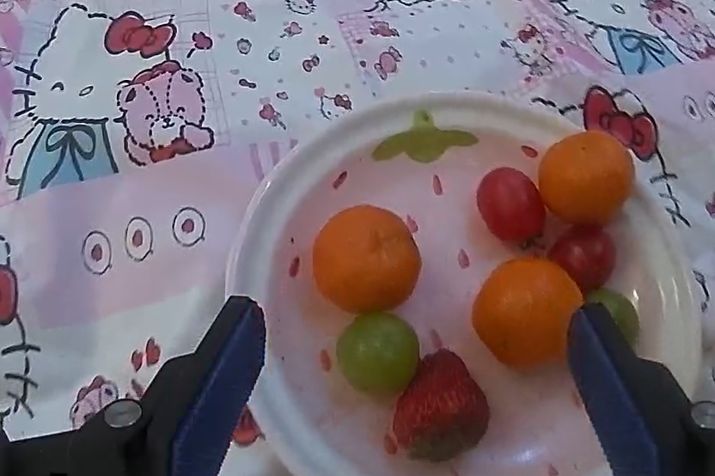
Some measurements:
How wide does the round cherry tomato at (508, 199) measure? 0.028 m.
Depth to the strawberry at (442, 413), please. 0.169 m.
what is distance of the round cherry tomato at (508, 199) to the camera 0.228 m.
